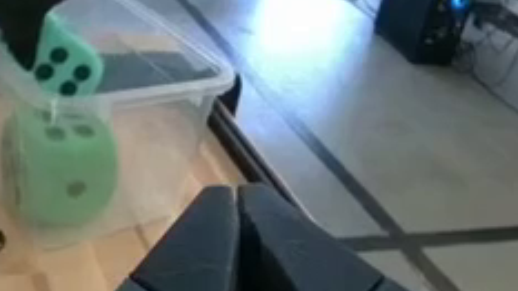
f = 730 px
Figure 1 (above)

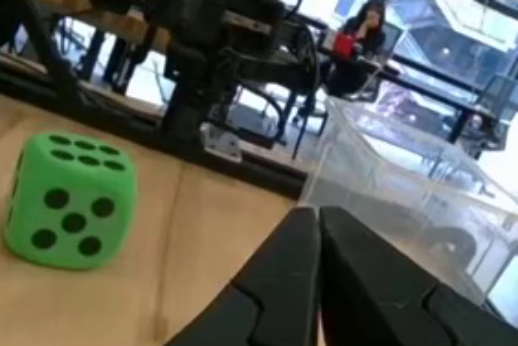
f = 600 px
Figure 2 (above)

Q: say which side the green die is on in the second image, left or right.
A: left
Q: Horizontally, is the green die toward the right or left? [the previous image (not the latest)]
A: left
